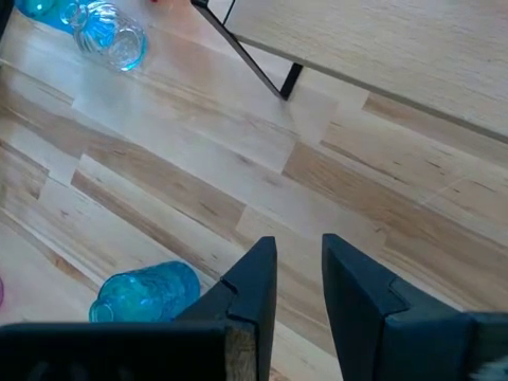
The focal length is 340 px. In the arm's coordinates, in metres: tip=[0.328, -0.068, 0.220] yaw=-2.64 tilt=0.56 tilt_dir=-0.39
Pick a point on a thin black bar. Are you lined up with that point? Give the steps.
Thin black bar: pixel (220, 26)
Spot straight below the gripper: (367, 226)
Error right in the image ≈ -0.066 m
Error up in the image ≈ 0.121 m
Image right, in the arm's axes = (cos(yaw), sin(yaw)) = (cos(-2.64), sin(-2.64)) = (-0.877, -0.481)
Image up, in the arm's axes = (-sin(yaw), cos(yaw)) = (0.481, -0.877)
Move = error right × image right + error up × image up = -0.066 × (-0.877, -0.481) + 0.121 × (0.481, -0.877) = (0.116, -0.074) m
Target = tip + move = (0.328, -0.068) + (0.116, -0.074) = (0.444, -0.142) m
Distance to move = √(0.116² + (-0.074)²) = 0.138 m
Lined up (within 0.02 m)? 0.138 ≥ 0.02, so no
